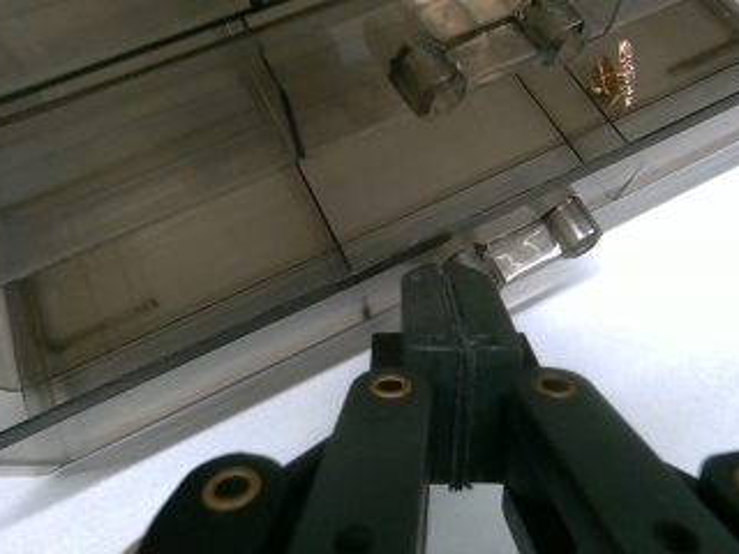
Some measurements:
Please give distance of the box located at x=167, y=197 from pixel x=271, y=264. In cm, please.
Approximately 4.3 centimeters.
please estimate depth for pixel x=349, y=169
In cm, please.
Close to 13.7 centimeters.
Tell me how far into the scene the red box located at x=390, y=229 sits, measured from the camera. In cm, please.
I don't see a red box.
